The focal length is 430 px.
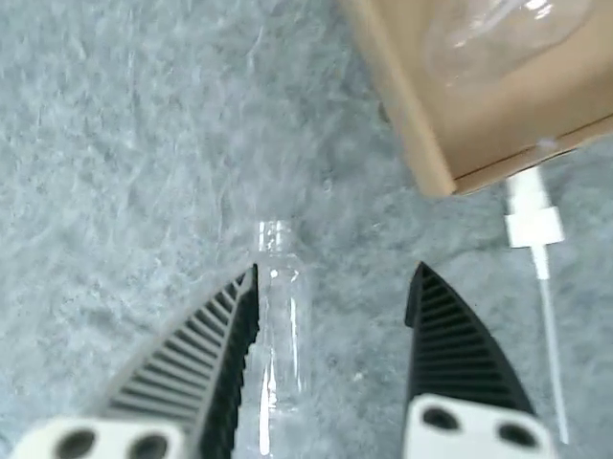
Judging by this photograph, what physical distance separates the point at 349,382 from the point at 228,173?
13.0 centimetres

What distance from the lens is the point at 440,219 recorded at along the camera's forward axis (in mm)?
223

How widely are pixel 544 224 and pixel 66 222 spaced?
0.845 ft

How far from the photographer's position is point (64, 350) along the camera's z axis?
0.831 feet

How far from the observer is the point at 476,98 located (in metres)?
0.23

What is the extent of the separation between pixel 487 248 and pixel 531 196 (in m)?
0.03

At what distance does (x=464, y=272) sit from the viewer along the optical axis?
221 mm

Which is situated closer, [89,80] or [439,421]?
[439,421]

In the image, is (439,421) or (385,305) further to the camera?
(385,305)

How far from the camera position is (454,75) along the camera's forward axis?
225 mm

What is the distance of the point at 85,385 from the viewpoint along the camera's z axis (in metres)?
0.25

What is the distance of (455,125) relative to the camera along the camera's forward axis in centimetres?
22.8

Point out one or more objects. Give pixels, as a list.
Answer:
- clear capless plastic bottle [279,316]
- cardboard box [421,143]

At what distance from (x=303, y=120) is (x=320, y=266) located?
7.9 centimetres

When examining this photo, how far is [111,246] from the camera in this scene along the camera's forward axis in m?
0.24

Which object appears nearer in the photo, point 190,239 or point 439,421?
point 439,421

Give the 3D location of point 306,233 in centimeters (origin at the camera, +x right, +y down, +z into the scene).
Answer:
(0.0, 0.0, 23.3)

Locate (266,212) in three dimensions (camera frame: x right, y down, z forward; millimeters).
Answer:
(-21, -11, 234)
